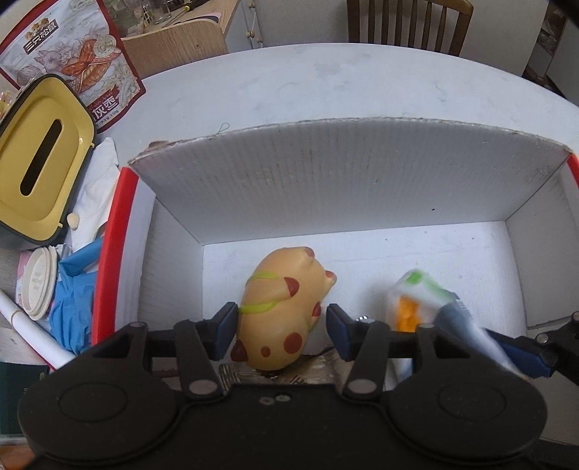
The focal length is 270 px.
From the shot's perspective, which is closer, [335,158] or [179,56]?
[335,158]

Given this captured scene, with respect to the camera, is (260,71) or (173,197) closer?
(173,197)

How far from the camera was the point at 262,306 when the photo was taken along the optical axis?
0.395 feet

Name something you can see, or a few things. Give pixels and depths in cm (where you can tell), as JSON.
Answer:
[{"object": "yellow-lidded tissue holder", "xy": [39, 158]}, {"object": "round white table", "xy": [325, 84], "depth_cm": 25.8}]

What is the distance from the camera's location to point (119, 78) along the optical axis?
0.768 feet

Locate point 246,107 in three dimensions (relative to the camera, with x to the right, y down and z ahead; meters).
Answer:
(-0.042, -0.147, 0.255)

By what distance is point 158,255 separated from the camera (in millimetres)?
130

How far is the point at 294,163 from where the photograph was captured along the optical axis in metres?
0.118

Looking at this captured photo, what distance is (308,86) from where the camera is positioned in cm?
26.1

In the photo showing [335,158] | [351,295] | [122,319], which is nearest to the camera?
[122,319]

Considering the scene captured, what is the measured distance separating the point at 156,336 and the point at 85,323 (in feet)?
0.441

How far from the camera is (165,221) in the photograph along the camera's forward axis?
13.7 centimetres

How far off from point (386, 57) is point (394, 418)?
370mm

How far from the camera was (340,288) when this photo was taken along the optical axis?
0.181 metres

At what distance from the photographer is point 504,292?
0.508ft

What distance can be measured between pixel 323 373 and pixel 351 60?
333 millimetres

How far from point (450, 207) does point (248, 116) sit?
206 millimetres

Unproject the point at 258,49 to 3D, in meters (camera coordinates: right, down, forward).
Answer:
(-0.038, -0.273, 0.297)
